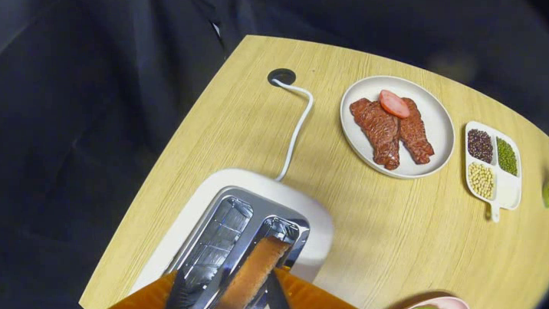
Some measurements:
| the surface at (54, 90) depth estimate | 467mm |
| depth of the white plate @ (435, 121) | 392mm |
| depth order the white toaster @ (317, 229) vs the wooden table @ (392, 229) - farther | the wooden table |
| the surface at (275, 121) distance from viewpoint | 453mm |
